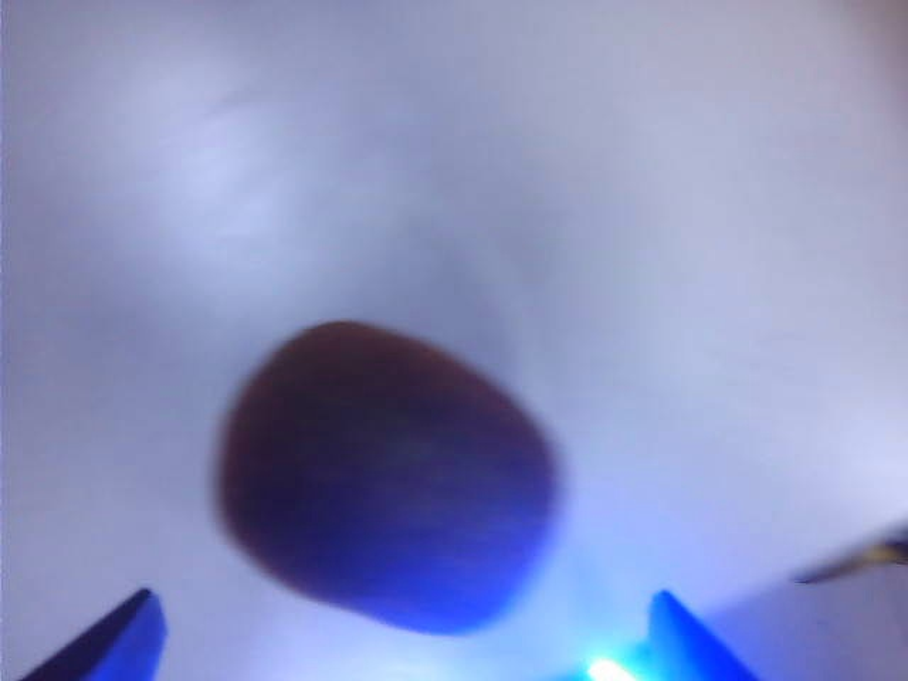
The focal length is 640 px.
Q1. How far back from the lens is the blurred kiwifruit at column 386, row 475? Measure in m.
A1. 0.166 m.

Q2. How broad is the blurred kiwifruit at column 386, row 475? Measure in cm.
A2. 8.8 cm.

